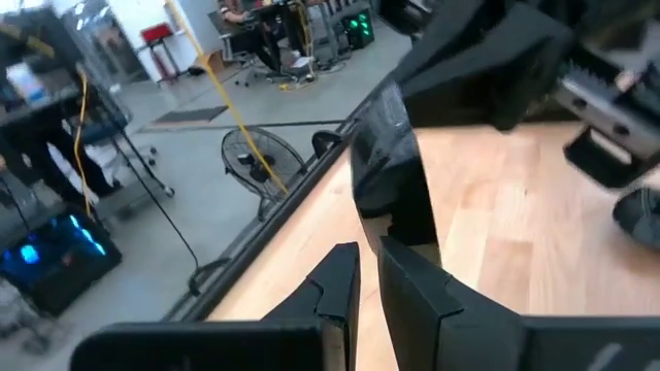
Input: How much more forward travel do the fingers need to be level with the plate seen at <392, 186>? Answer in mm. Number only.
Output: 8
